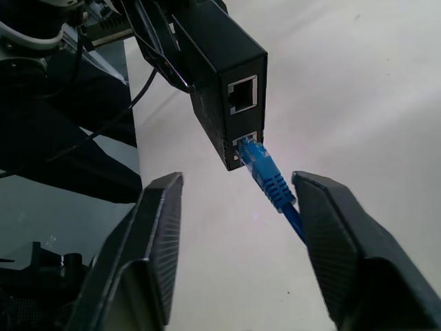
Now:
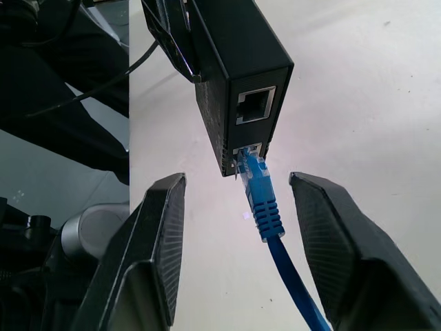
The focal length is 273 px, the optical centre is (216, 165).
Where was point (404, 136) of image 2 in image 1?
[392, 114]
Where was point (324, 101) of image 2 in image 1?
[312, 96]
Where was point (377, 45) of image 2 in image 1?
[353, 36]
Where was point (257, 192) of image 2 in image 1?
moved
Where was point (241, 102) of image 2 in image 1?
moved
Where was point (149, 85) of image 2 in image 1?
[151, 112]
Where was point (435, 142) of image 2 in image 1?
[423, 114]
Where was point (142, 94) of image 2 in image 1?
[146, 121]
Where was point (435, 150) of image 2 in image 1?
[425, 122]
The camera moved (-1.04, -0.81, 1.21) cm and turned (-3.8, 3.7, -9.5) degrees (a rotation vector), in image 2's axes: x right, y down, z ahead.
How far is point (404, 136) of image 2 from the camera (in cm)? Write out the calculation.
Match in image 1: (392, 114)
Lens distortion: small
Corrected for the turn = (392, 114) rotated by (3.8, -3.7, 9.5) degrees = (377, 125)
Shift in x = 377 − 404 = -27 px
Pixels from centre = 377 − 216 = 161 px
Depth = (focal length × move right − pixels from centre × move ahead) ÷ shift = (273 × (-1.04) − 161 × 1.21) ÷ (-27) = (-283.92 − 194.81) ÷ (-27) = -478.73 ÷ (-27) = 17.7 cm
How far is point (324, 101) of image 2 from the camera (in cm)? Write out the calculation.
Match in image 1: (312, 96)
Lens distortion: small
Corrected for the turn = (312, 96) rotated by (3.8, -3.7, 9.5) degrees = (306, 94)
Shift in x = 306 − 324 = -18 px
Pixels from centre = 306 − 216 = 90 px
Depth = (focal length × move right − pixels from centre × move ahead) ÷ shift = (273 × (-1.04) − 90 × 1.21) ÷ (-18) = (-283.92 − 108.9) ÷ (-18) = -392.82 ÷ (-18) = 21.8 cm
